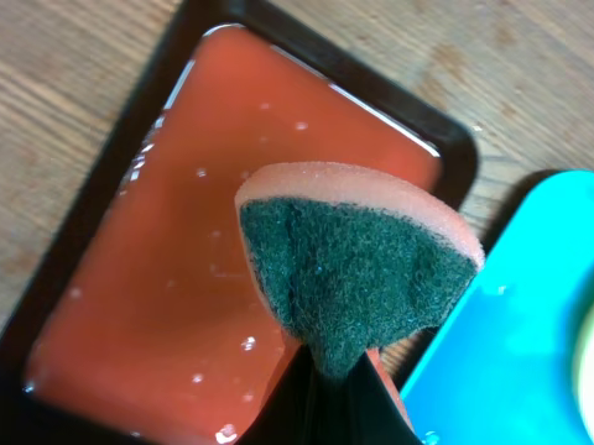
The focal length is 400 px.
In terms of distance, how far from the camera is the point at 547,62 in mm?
270

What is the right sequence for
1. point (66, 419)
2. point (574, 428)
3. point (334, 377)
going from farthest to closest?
1. point (574, 428)
2. point (66, 419)
3. point (334, 377)

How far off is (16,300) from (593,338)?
387mm

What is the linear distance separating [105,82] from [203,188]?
8.4 centimetres

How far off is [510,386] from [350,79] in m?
0.246

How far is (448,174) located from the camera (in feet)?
0.836

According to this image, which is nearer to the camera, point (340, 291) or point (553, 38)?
point (340, 291)

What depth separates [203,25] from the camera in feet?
0.778

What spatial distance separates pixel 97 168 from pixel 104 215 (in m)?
0.041

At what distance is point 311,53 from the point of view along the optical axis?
23.7cm

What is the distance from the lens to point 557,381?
0.940ft

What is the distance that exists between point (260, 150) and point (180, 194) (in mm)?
56

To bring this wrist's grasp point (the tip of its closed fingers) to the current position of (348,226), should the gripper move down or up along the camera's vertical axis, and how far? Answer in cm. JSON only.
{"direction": "up", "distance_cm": 3.3}

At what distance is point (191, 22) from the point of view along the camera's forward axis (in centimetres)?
23.0

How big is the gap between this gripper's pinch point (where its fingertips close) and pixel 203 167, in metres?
0.180

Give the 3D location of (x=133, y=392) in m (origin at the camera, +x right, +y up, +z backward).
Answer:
(-0.102, -0.106, -0.257)

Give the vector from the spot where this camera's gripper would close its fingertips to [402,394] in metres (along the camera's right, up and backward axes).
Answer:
(0.065, -0.083, -0.171)

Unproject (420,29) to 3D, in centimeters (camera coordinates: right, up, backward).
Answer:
(8.2, 12.9, -26.0)

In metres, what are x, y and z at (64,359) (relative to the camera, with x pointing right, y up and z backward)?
(-0.138, -0.082, -0.250)

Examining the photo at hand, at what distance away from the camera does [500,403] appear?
283 mm

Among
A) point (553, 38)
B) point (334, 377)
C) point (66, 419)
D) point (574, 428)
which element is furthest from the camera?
point (574, 428)

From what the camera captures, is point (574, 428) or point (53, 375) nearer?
point (53, 375)

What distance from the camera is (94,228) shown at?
242 millimetres

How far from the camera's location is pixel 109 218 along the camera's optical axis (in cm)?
24.6

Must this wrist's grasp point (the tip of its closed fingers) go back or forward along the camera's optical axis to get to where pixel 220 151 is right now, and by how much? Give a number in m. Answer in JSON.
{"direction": "forward", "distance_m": 0.155}

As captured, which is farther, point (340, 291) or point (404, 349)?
point (404, 349)

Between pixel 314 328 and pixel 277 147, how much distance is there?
0.613 feet
